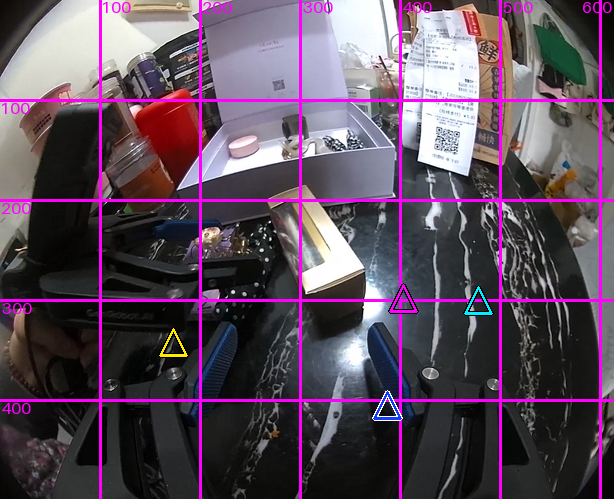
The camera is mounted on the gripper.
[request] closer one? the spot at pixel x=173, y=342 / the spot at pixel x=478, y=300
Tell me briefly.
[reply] Closer: the spot at pixel x=478, y=300
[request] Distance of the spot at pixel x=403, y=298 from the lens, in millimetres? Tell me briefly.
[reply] About 159 millimetres.
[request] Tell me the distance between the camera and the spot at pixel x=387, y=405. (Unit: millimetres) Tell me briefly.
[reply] Looks like 116 millimetres.
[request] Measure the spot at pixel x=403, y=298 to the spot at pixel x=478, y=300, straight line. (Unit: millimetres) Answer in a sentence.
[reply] That's roughly 63 millimetres.
